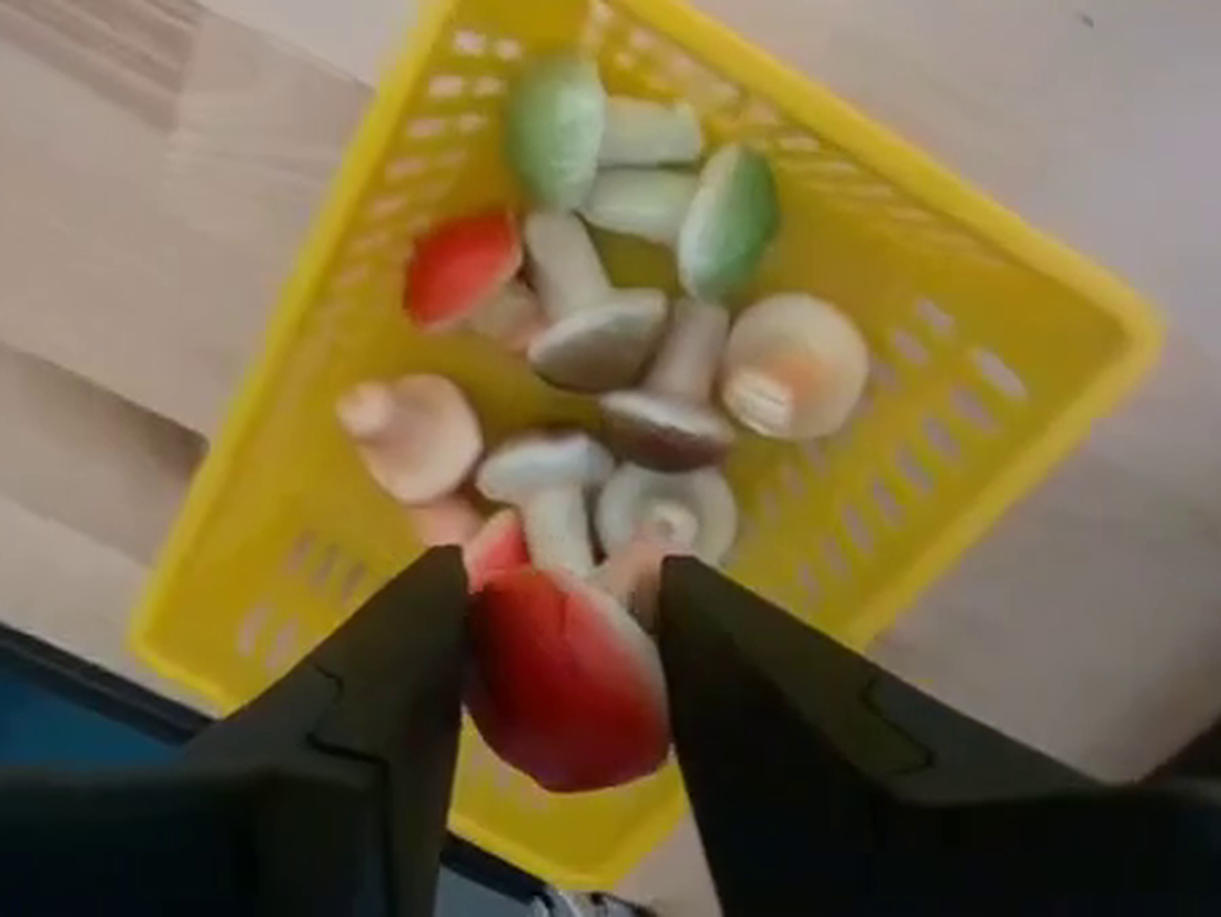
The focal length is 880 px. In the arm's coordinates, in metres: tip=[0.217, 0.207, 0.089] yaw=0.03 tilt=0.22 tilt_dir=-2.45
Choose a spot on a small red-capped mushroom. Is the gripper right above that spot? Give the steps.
Small red-capped mushroom: at (565, 695)
Where the gripper would land: (575, 585)
Offset right in the image ~ 0.001 m
Offset up in the image ~ 0.005 m, ignoring height (the point only appears below the landing spot because of the viewpoint)
Image right, in the arm's axes = (cos(yaw), sin(yaw)) = (cos(0.03), sin(0.03)) = (1.000, 0.030)
Image up, in the arm's axes = (-sin(yaw), cos(yaw)) = (-0.030, 1.000)
Move = offset right * image right + offset up * image up = 0.001 * (1.000, 0.030) + 0.005 * (-0.030, 1.000) = (0.001, 0.005) m
Target = tip + move = (0.217, 0.207) + (0.001, 0.005) = (0.218, 0.212) m
Distance to move = sqrt(0.001**2 + 0.005**2) = 0.005 m
Lined up (within 0.02 m)? 0.005 < 0.02, so yes
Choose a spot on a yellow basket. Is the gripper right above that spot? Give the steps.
Yellow basket: at (1010, 332)
Where the gripper would land: (575, 585)
Offset right in the image ~ 0.064 m
Offset up in the image ~ 0.017 m
Image right, in the arm's axes = (cos(yaw), sin(yaw)) = (cos(0.03), sin(0.03)) = (1.000, 0.030)
Image up, in the arm's axes = (-sin(yaw), cos(yaw)) = (-0.030, 1.000)
Move = offset right * image right + offset up * image up = 0.064 * (1.000, 0.030) + 0.017 * (-0.030, 1.000) = (0.063, 0.019) m
Target = tip + move = (0.217, 0.207) + (0.063, 0.019) = (0.280, 0.226) m
Distance to move = sqrt(0.063**2 + 0.019**2) = 0.066 m
Lined up (within 0.02 m)? 0.066 >= 0.02, so no
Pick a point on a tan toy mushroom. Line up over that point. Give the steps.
Tan toy mushroom: at (408, 416)
Where the gripper would land: (575, 585)
Offset right in the image ~ -0.039 m
Offset up in the image ~ -0.013 m, ignoring height (the point only appears above the landing spot because of the viewpoint)
Image right, in the arm's axes = (cos(yaw), sin(yaw)) = (cos(0.03), sin(0.03)) = (1.000, 0.030)
Image up, in the arm's axes = (-sin(yaw), cos(yaw)) = (-0.030, 1.000)
Move = offset right * image right + offset up * image up = -0.039 * (1.000, 0.030) + (-0.013) * (-0.030, 1.000) = (-0.039, -0.014) m
Target = tip + move = (0.217, 0.207) + (-0.039, -0.014) = (0.178, 0.193) m
Distance to move = sqrt((-0.039)**2 + (-0.014)**2) = 0.041 m
Lined up before the move (within 0.02 m)? 0.041 >= 0.02, so no
